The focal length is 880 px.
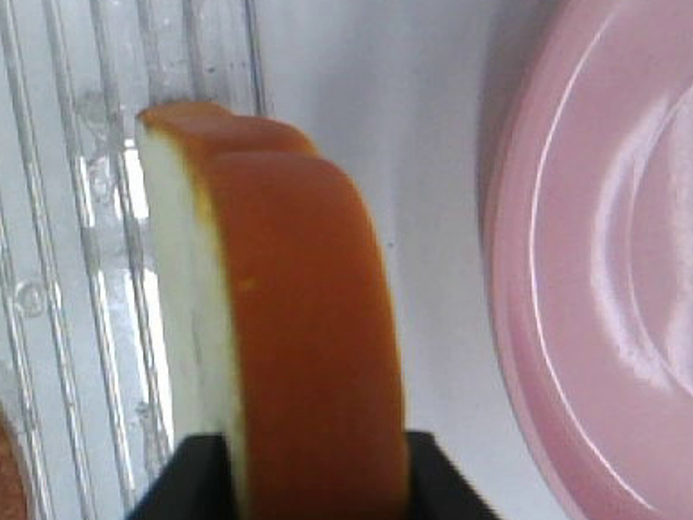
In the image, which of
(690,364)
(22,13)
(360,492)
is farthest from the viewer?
(690,364)

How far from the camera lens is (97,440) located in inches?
9.11

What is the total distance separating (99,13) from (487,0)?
9.5cm

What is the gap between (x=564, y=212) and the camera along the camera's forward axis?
0.727 ft

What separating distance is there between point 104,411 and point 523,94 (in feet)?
0.434

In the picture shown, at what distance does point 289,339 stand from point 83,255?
0.143 m

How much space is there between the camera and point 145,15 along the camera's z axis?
0.213m

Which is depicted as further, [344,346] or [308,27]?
[308,27]

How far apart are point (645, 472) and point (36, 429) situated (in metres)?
0.160

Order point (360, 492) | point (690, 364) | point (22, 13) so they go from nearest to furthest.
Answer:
point (360, 492) < point (22, 13) < point (690, 364)

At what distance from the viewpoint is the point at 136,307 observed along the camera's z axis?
0.226 m

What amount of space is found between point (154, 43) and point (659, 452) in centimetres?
16.7

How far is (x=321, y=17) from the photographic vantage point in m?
0.218

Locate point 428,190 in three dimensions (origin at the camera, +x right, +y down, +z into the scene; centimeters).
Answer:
(2.1, -1.8, 22.8)

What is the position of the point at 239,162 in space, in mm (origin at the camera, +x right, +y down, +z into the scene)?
(-13, -12, 107)

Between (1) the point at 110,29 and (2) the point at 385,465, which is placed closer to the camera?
(2) the point at 385,465

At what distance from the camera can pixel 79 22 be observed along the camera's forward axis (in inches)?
8.35

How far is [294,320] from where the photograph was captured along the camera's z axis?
94 mm

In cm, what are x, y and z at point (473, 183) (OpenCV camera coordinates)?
(3.2, -2.0, 22.8)

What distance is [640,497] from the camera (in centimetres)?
23.5

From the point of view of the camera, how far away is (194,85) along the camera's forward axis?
21.7cm

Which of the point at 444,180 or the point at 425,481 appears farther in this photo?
the point at 444,180

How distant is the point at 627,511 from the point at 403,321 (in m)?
0.074
